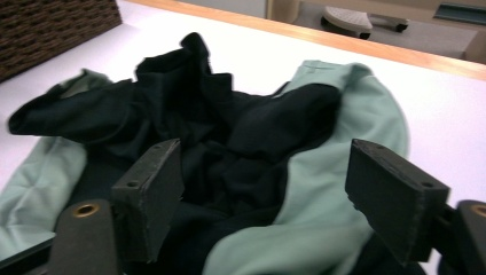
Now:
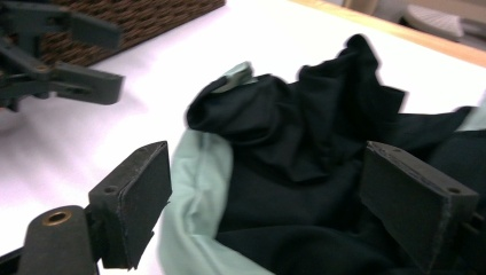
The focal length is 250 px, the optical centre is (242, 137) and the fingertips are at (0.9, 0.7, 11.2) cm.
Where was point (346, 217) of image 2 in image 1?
[200, 191]
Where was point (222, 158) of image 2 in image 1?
[71, 158]
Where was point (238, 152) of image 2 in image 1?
[97, 152]
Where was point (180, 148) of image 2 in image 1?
[28, 155]
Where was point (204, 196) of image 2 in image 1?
[35, 193]
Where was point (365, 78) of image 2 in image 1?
[202, 69]
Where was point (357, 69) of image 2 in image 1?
[197, 62]
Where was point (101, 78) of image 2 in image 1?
out of view
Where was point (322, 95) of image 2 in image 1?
[152, 88]
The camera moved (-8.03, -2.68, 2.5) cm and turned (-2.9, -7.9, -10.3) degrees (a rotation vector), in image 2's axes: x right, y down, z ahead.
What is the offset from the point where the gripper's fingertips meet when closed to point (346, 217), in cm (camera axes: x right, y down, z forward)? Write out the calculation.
In image 1: (200, 191)
Lens distortion: small
Without the rotation = (200, 191) rotated by (2.9, 7.9, 10.3) degrees = (227, 172)
Shift in x = 227 - 346 = -119 px
Pixels from centre = 227 - 242 = -15 px
Depth = (focal length × move right - pixels from centre × move ahead) / shift = (250 × (-8.03) - (-15) × 2.5) / (-119) = (-2007.5 - (-37.5)) / (-119) = -1970 / (-119) = 16.6 cm
Right of the camera = (x - centre x) × depth / focal length = (346 - 242) × 16.6 / 250 = 6.9 cm
Down from the camera = (y - centre y) × depth / focal length = (217 - 137) × 16.6 / 250 = 5.3 cm
Offset = (right, down, depth) - fingertips = (6.9, 5.3, 16.6) - (0.9, 0.7, 11.2) = (6.0, 4.6, 5.4) cm
Between the fingers? no
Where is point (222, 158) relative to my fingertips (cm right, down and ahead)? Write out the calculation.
In image 1: (71, 158)
Lens distortion: small
Without the rotation = (71, 158) rotated by (2.9, 7.9, 10.3) degrees = (118, 119)
Shift in x = 118 - 222 = -104 px
Pixels from centre = 118 - 242 = -124 px
Depth = (focal length × move right - pixels from centre × move ahead) / shift = (250 × (-8.03) - (-124) × 2.5) / (-104) = (-2007.5 - (-310)) / (-104) = -1697.5 / (-104) = 16.3 cm
Right of the camera = (x - centre x) × depth / focal length = (222 - 242) × 16.3 / 250 = -1.3 cm
Down from the camera = (y - centre y) × depth / focal length = (158 - 137) × 16.3 / 250 = 1.4 cm
Offset = (right, down, depth) - fingertips = (-1.3, 1.4, 16.3) - (0.9, 0.7, 11.2) = (-2.2, 0.7, 5.1) cm
Between the fingers? no
